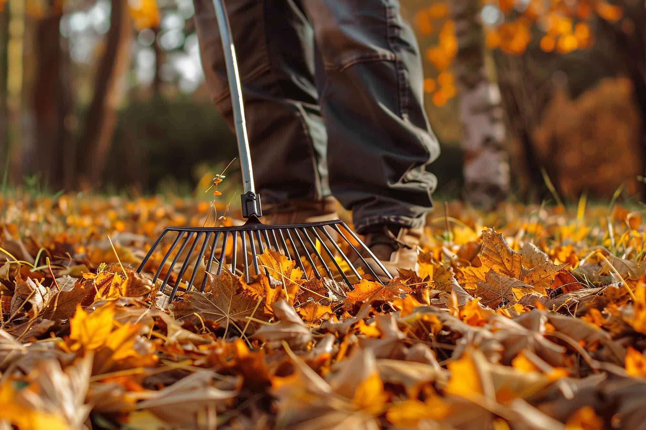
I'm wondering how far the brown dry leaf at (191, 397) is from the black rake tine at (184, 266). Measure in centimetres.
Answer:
34.5 centimetres
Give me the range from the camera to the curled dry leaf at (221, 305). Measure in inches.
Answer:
40.5 inches
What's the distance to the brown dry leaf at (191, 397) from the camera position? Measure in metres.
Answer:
0.775 metres
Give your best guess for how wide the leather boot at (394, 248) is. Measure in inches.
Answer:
4.8 inches
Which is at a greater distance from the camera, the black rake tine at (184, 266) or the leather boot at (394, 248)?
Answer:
the leather boot
